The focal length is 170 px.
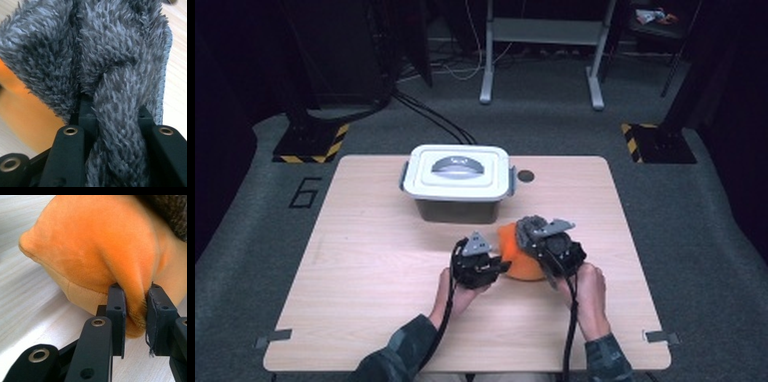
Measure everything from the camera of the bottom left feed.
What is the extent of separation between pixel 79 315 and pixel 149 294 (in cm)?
9.1

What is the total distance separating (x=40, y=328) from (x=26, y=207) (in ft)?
0.694

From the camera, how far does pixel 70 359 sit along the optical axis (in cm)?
6.8

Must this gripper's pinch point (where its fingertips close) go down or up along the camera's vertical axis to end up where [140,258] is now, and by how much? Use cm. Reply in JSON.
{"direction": "up", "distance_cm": 2.3}

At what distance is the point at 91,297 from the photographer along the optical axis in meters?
0.115

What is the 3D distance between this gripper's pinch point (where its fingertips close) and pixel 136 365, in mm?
63

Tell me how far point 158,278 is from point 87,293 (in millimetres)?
47

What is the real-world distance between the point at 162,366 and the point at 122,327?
0.089 meters

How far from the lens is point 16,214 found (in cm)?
26.5

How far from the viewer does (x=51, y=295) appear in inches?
6.98

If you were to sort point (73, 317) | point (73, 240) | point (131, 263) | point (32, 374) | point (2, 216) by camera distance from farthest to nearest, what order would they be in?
point (2, 216) → point (73, 317) → point (73, 240) → point (131, 263) → point (32, 374)

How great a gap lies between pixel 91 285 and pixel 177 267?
6.0 centimetres

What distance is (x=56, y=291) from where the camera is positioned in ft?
0.594

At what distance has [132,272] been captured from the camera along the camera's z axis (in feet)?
0.286

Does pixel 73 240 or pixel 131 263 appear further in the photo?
pixel 73 240

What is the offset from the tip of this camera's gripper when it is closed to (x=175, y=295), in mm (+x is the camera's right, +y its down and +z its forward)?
(34, -2, 8)

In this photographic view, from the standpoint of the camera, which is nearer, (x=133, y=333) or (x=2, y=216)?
(x=133, y=333)

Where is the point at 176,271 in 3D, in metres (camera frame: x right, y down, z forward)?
(0.057, -0.012, 0.109)

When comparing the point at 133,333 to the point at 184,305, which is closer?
the point at 133,333

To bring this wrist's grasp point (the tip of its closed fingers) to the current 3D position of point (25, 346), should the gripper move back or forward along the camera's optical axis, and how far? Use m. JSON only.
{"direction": "forward", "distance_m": 0.034}

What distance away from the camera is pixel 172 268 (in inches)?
4.10

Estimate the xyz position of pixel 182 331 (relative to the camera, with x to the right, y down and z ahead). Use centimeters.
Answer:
(3.4, 1.7, 6.0)

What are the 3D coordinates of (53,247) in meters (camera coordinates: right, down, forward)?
(-0.024, -0.025, 0.106)

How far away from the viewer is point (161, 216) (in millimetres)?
105

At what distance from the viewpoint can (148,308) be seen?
0.087 metres

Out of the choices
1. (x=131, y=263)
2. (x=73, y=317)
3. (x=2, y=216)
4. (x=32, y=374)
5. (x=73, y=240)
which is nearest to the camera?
(x=32, y=374)

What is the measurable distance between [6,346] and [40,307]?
4.1 centimetres
